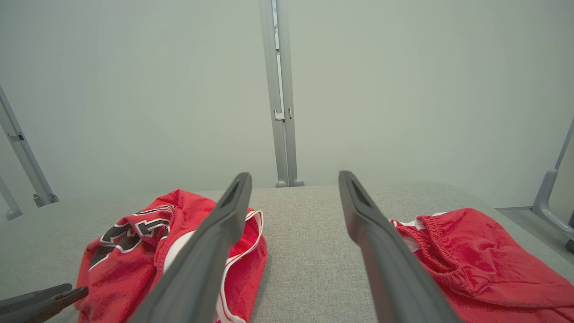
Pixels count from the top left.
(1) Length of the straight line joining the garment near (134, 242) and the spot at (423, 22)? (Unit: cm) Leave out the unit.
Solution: 86.0
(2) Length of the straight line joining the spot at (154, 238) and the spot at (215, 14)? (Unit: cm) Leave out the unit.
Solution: 66.2
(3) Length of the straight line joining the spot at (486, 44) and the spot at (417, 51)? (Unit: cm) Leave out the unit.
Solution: 21.2
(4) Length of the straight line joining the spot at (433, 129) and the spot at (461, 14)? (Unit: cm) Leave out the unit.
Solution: 35.0
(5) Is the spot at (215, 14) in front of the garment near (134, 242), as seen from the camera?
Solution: No.
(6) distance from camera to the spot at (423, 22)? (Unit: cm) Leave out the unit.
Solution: 63.2
